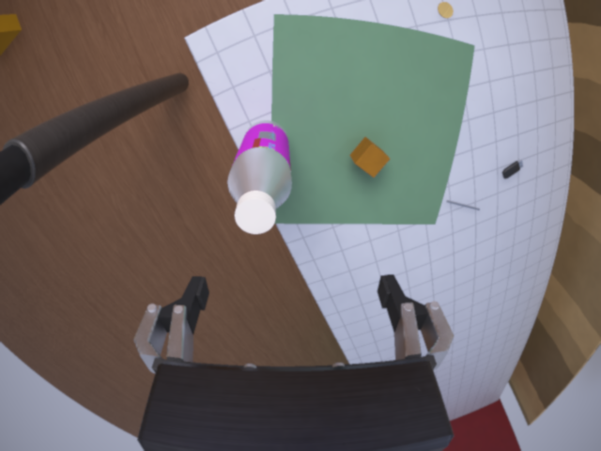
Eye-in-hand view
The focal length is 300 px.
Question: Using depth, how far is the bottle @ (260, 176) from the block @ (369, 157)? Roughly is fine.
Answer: Roughly 18 cm in a straight line.

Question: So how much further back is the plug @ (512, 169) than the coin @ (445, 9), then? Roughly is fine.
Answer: 12 cm farther.

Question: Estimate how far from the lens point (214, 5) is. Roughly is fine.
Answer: That's 94 cm.

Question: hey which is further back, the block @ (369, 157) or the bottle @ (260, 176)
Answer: My answer is the block.

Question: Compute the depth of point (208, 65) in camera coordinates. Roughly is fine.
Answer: 31 cm.

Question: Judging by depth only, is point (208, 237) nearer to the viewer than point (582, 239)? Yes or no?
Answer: no

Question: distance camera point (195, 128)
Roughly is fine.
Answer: I'd say 123 cm.

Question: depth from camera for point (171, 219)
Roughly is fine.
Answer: 147 cm.

